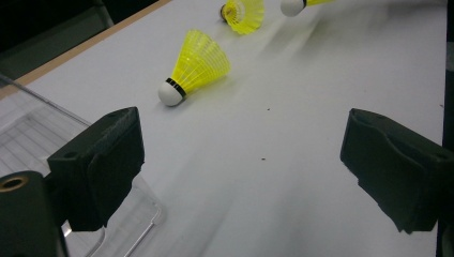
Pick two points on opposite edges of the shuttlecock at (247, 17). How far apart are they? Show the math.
Physical size ≈ 6.4 cm
Endpoints: (222, 17), (262, 17)
Apparent size = 262 - 222 = 40 px
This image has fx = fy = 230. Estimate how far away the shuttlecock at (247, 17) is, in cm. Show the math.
Depth = focal length · physical size / apparent size = 230 · 6.4 / 40 = 36.8 cm
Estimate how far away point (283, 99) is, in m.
0.242
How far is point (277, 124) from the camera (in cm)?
21.8
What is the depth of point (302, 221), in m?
0.154
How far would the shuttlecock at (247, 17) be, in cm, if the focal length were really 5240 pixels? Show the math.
Depth = focal length · physical size / apparent size = 5240 · 6.4 / 40 = 838.4 cm
